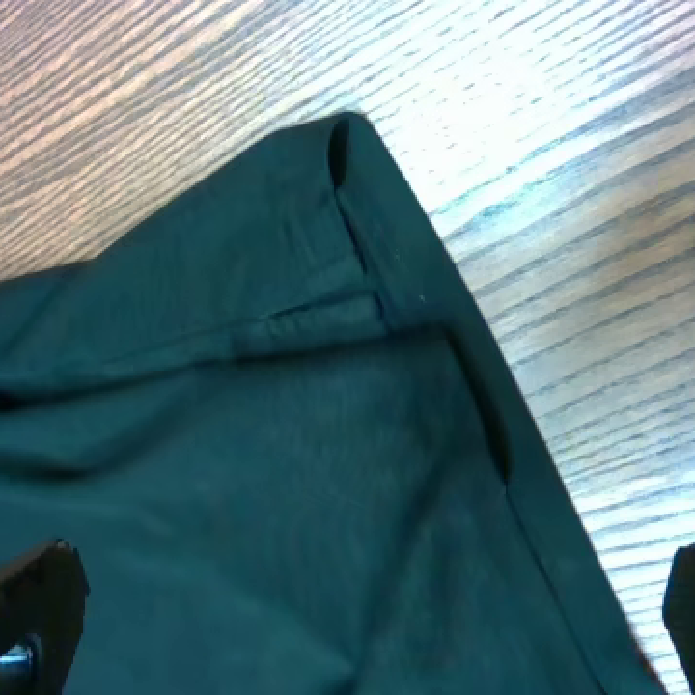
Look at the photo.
Query: If air were blown at the fabric at (219, 404) from the photo's middle outward, which way would the fabric at (219, 404) be pushed, left or right?
Result: Left.
Query: If the hand sits mid-frame, which side of it, left or right, has more room to spare because of the fabric at (219, 404)?
Result: Right.
